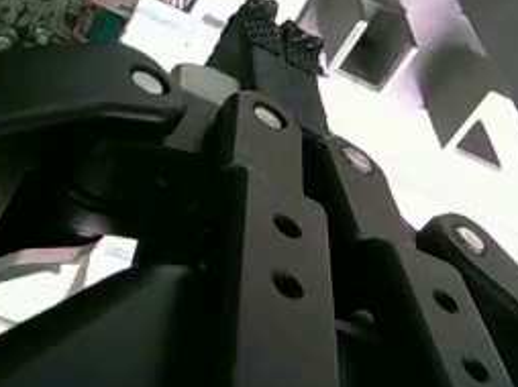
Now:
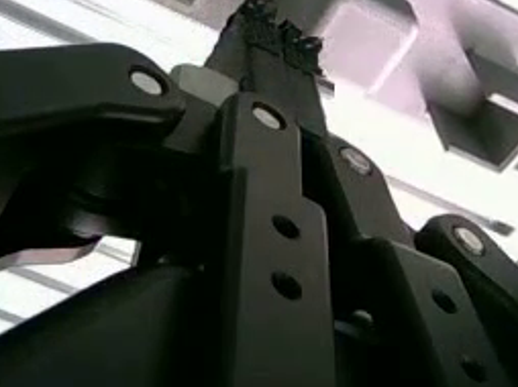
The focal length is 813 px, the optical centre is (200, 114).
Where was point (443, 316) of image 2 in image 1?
on the gripper
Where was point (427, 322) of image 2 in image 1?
on the gripper
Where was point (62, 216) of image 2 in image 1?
on the gripper
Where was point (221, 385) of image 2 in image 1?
on the gripper
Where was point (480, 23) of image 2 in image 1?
out of view
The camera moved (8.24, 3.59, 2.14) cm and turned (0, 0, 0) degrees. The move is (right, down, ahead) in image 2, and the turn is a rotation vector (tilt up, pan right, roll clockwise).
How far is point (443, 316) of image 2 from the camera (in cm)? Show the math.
Same point in image 1: it moves with the camera, so can't triangulate
Depth ≈ 9.1 cm
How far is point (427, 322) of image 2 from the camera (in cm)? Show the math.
Same point in image 1: it moves with the camera, so can't triangulate
Depth ≈ 8.8 cm
